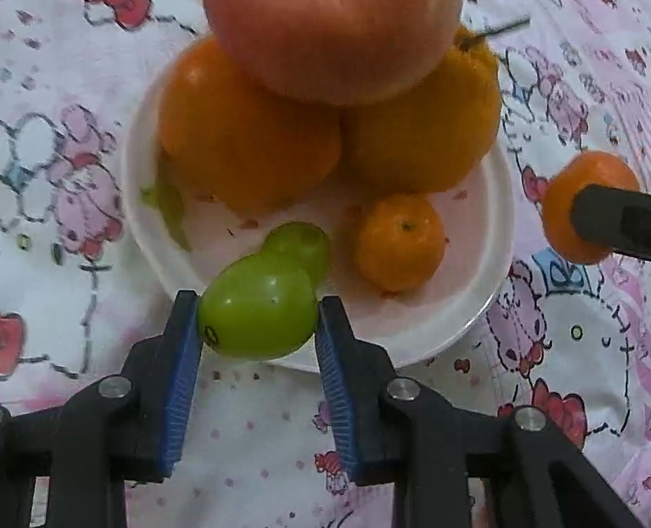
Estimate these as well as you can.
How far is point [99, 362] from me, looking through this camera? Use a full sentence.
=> Seen from the camera, point [99, 362] lies at a depth of 15.7 centimeters.
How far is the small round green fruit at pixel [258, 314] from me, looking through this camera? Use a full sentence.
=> Seen from the camera, the small round green fruit at pixel [258, 314] lies at a depth of 10.9 centimeters.
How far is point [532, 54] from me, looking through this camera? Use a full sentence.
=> Seen from the camera, point [532, 54] lies at a depth of 28.3 centimeters.
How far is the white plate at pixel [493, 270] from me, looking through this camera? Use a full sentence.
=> Seen from the camera, the white plate at pixel [493, 270] lies at a depth of 20.1 centimeters.
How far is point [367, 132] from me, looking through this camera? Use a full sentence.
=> Seen from the camera, point [367, 132] lies at a depth of 17.5 centimeters.
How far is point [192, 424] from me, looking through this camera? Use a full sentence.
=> Seen from the camera, point [192, 424] lies at a depth of 16.6 centimeters.
